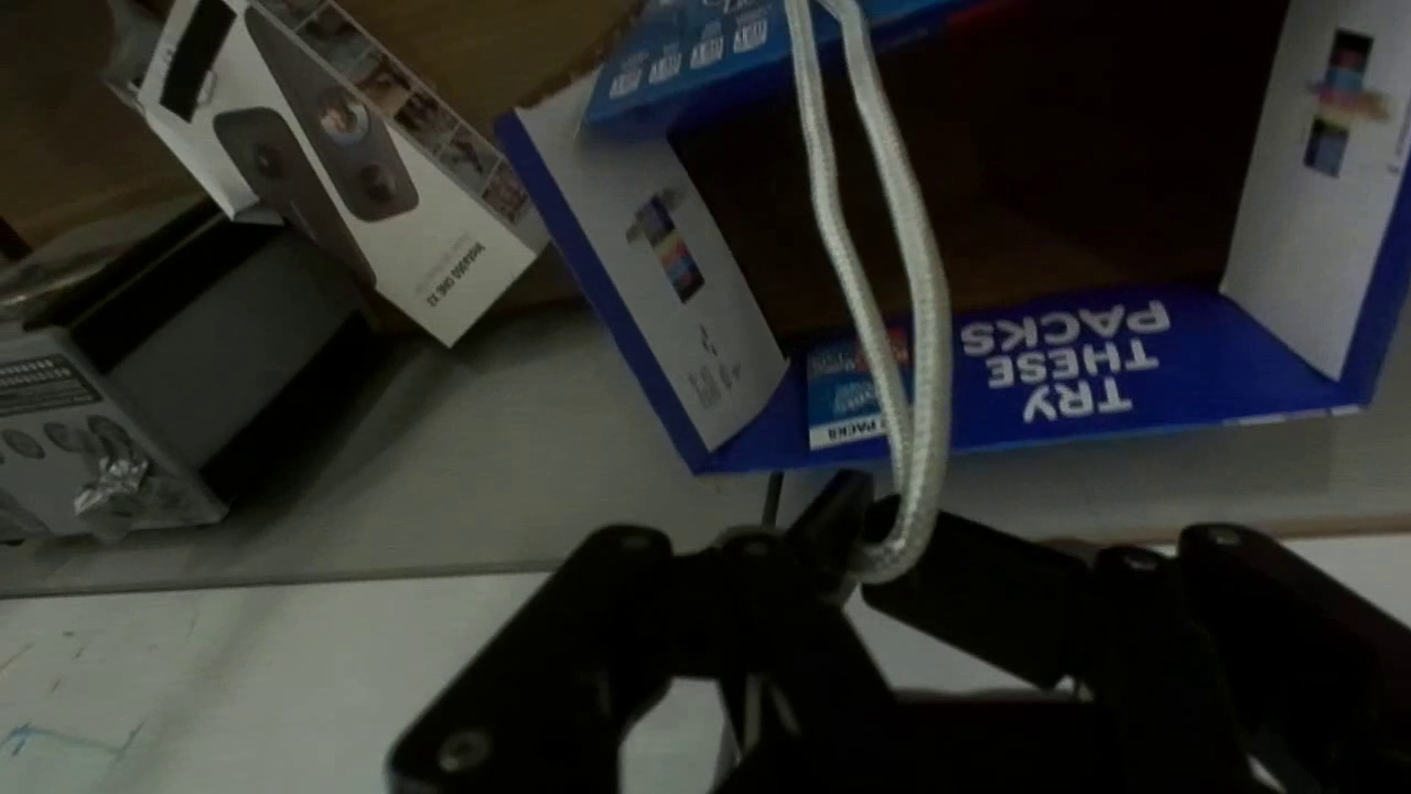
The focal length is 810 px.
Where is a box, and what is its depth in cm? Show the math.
Position in the image: (295, 117)
Edges: (280, 215), (409, 70)
Size in the image = √((409 − 280)² + (215 − 70)²) = 194 px
Real size ≈ 12.3 cm
Depth = focal length × real size / size in the image = 810 × 12.3 / 194 = 51.4 cm
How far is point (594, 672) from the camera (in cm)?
9.7
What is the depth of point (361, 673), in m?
0.392
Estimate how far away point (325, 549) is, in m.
0.481
